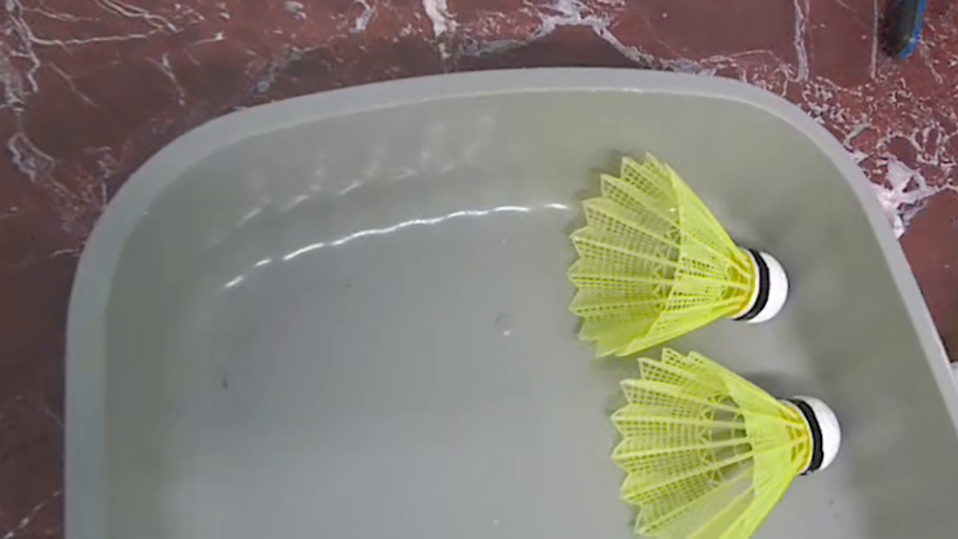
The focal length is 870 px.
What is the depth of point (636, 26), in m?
0.388
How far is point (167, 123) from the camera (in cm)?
30.4
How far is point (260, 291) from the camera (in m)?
0.287
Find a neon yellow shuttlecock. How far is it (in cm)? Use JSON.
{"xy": [665, 278], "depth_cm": 28.8}
